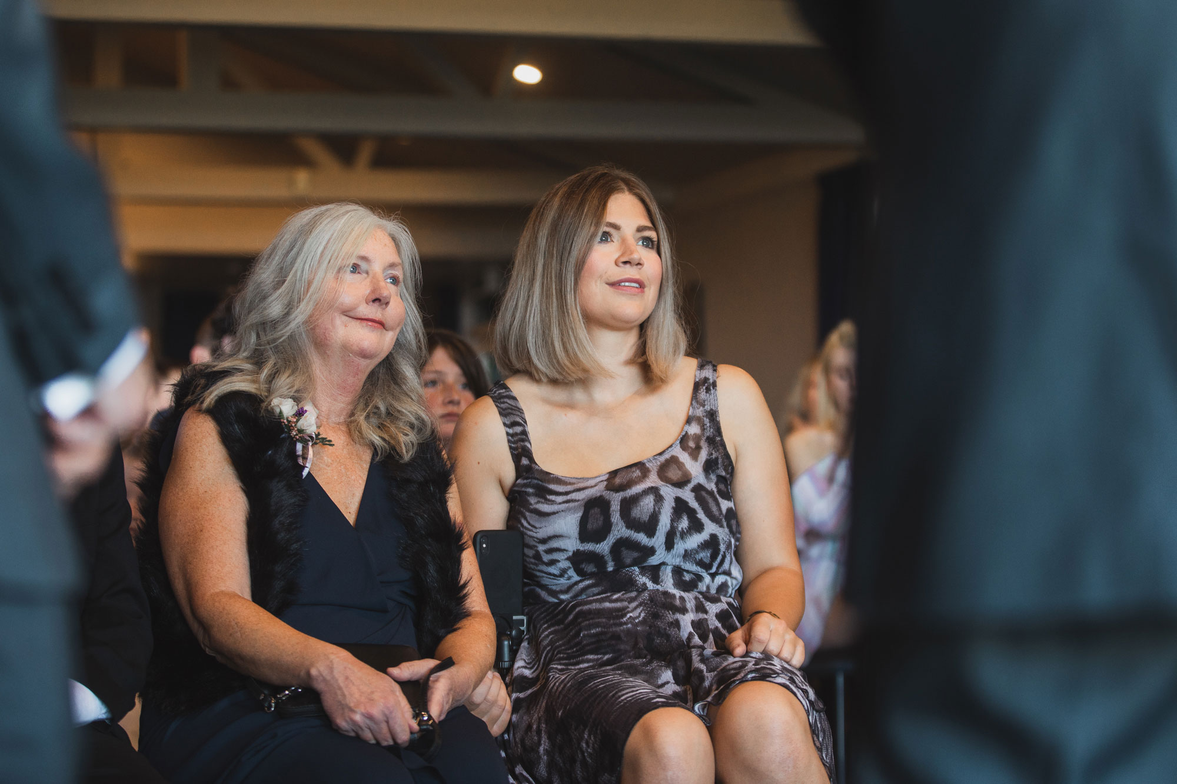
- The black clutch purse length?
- 22cm.
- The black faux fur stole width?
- 41cm.
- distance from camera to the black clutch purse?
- 204cm.
